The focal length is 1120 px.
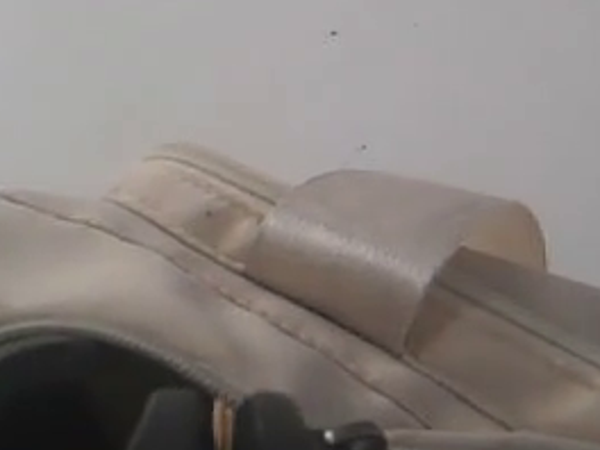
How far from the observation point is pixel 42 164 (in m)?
0.442

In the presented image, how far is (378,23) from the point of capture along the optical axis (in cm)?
44.9

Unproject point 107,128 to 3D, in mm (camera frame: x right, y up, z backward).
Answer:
(-77, 39, -446)

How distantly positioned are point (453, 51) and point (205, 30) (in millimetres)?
104

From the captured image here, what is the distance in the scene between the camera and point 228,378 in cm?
19.4

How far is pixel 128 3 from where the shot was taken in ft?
1.578

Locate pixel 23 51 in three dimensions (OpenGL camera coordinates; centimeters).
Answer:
(-12.0, 7.6, -47.7)

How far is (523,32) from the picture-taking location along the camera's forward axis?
0.434 m

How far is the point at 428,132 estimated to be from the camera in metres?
0.416

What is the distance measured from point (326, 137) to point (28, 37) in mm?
150

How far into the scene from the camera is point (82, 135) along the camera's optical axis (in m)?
0.446

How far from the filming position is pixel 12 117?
1.504 feet

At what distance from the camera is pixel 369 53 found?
17.40 inches

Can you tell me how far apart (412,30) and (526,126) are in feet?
0.213

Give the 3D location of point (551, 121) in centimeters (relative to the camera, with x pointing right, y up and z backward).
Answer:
(8.9, 3.7, -40.9)
